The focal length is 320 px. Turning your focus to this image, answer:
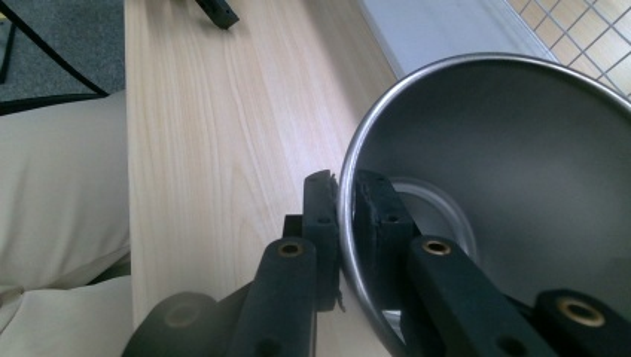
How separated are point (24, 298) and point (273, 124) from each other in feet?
0.832

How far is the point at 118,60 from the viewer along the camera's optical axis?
1.167 meters

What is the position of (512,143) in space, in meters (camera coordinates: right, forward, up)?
(0.086, 0.138, 0.015)

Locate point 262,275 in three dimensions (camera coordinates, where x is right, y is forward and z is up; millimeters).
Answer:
(-10, 64, -19)

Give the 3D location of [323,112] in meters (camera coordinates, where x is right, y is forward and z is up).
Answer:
(0.008, 0.259, 0.054)

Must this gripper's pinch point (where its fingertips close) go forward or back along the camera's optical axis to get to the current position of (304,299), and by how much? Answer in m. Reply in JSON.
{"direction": "back", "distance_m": 0.055}

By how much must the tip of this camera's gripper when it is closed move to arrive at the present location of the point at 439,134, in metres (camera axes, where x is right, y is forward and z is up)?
(0.049, 0.035, 0.029)

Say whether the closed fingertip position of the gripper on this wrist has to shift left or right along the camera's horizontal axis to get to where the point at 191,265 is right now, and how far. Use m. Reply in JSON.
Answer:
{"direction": "left", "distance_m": 0.084}

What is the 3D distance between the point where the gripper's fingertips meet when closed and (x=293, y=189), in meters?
0.116

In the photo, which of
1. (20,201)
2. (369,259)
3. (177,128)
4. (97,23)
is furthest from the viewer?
(97,23)

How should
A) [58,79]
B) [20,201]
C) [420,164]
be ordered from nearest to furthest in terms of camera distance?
[420,164]
[20,201]
[58,79]

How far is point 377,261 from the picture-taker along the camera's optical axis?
81 millimetres

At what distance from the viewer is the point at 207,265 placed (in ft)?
0.647

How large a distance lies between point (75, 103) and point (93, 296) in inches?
8.40

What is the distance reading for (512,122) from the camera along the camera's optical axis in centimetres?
12.9

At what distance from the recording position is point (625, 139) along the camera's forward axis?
3.90 inches

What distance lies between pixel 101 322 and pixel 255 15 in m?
0.301

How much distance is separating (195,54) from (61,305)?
23.8 cm

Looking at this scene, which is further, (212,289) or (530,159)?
(212,289)

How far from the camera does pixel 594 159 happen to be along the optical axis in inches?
4.45

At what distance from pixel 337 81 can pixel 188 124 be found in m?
0.127

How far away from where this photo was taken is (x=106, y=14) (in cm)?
127.3

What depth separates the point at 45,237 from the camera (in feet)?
0.972

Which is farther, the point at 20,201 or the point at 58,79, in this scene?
the point at 58,79

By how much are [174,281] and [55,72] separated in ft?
4.270

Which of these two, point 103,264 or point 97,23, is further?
point 97,23

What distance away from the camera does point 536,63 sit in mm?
99
